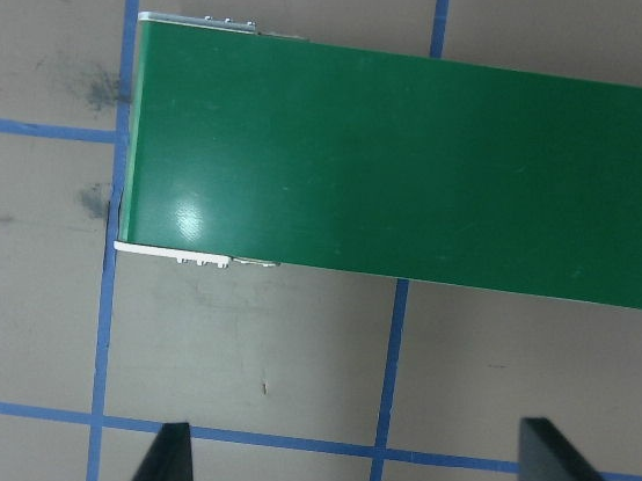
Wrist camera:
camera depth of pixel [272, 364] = 0.45 m
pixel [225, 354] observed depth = 0.45 m
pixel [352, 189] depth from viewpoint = 0.37 m
